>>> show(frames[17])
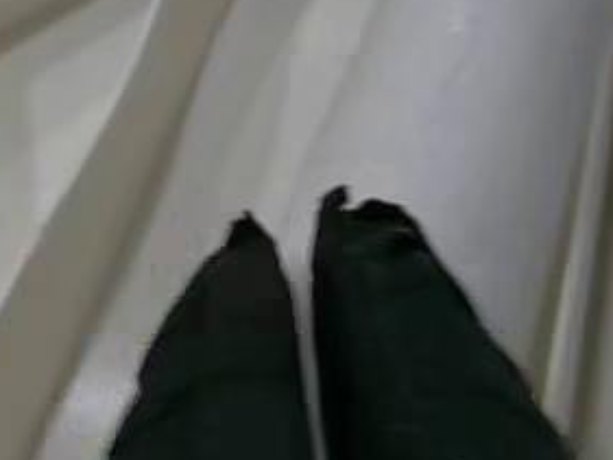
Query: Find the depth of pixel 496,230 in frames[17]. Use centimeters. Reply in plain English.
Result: Around 11.2 centimetres.
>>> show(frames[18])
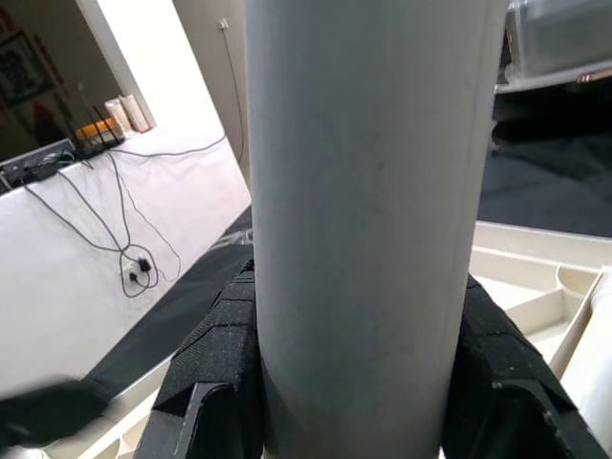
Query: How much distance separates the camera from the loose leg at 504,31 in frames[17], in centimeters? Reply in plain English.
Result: Around 12.6 centimetres.
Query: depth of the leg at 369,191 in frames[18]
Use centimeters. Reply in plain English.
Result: It's about 5.3 centimetres away.
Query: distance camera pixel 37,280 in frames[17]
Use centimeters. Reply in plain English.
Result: The camera is 12.5 centimetres from pixel 37,280 in frames[17].
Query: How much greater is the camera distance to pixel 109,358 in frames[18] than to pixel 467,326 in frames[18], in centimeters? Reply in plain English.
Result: Pixel 109,358 in frames[18] is 44.2 centimetres farther back.
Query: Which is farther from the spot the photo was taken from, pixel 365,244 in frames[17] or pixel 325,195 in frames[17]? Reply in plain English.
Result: Pixel 325,195 in frames[17] is more distant.
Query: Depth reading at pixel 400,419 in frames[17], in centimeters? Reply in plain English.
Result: I'd estimate 6.6 centimetres.
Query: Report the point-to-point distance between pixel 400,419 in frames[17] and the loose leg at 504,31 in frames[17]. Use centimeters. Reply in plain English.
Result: 7.5 centimetres or so.
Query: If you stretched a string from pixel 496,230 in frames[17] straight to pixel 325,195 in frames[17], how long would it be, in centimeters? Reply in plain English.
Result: They're about 2.1 centimetres apart.
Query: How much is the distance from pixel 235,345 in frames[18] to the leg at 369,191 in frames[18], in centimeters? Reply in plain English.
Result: I'd say 3.4 centimetres.
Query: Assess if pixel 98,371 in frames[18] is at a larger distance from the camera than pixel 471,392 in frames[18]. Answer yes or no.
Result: yes
